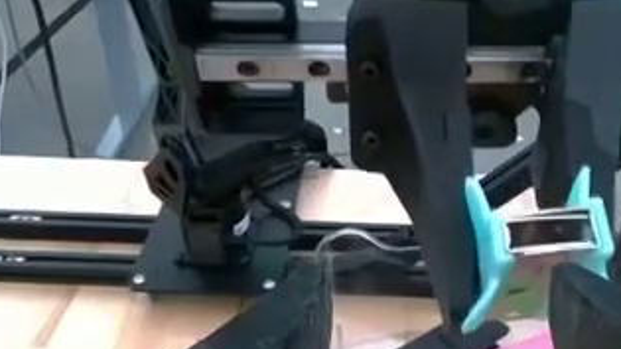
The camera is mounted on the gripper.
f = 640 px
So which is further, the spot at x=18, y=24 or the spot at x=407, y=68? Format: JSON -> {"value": "spot at x=18, y=24"}
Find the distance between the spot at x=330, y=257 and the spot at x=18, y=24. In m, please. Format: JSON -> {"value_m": 3.067}
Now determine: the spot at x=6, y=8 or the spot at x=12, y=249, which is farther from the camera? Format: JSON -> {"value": "spot at x=6, y=8"}
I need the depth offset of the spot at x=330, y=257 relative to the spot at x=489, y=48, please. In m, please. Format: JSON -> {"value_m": 0.388}
